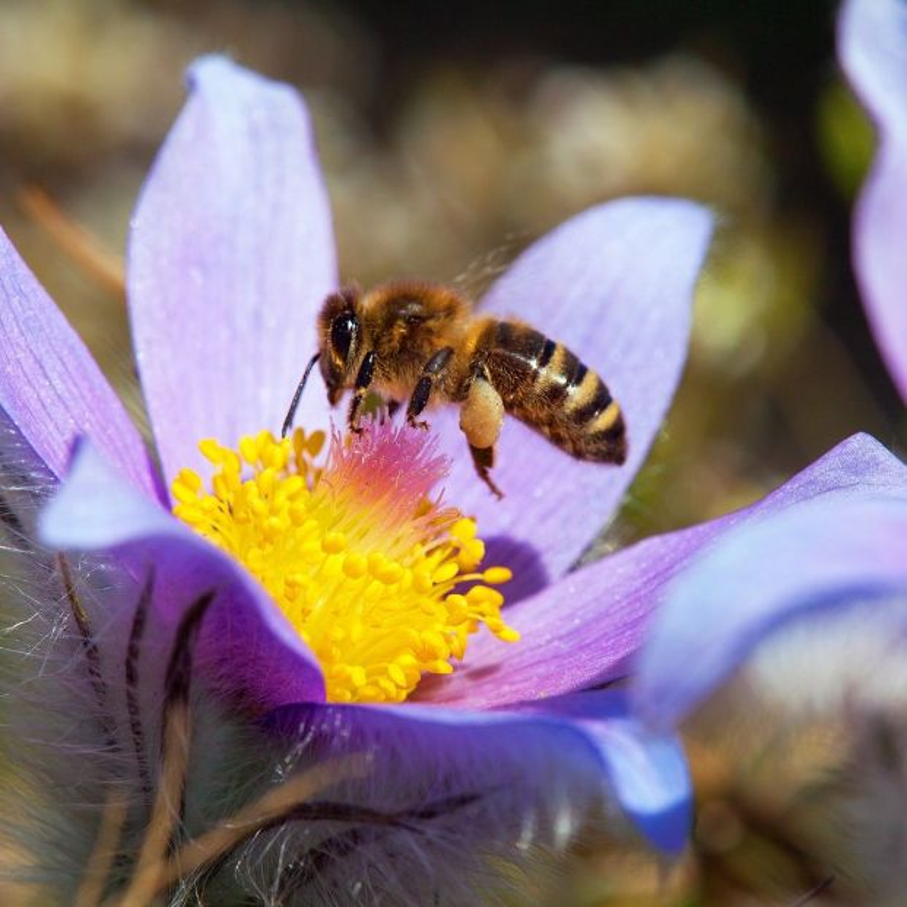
How wide should I open the fingers to get around the honeybee seen at (462, 371) in meters?
0.005 metres
How long is the honeybee seen at (462, 371) physically in meters?
0.012 metres
the depth at the honeybee seen at (462, 371)?
A. 0.095 metres B. 0.316 metres C. 0.173 metres D. 0.578 metres
A
The flower's outer petal seen at (228, 262) — depth?
A. 0.163 metres B. 0.063 metres C. 0.101 metres D. 0.262 metres
C
